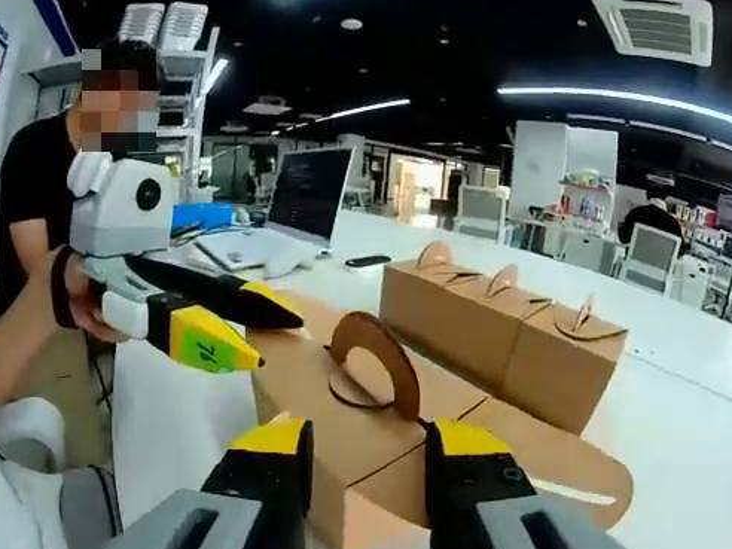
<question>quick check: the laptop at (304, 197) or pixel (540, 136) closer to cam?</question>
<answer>The laptop at (304, 197).</answer>
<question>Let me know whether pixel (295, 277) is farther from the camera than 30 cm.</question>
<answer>Yes</answer>
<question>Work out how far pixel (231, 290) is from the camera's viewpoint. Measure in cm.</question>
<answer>Maybe 20.0 cm.</answer>
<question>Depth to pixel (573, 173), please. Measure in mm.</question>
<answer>I'd say 3123 mm.</answer>
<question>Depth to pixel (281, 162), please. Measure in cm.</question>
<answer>It's 91.2 cm away.</answer>
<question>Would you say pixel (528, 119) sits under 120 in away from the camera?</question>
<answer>No</answer>
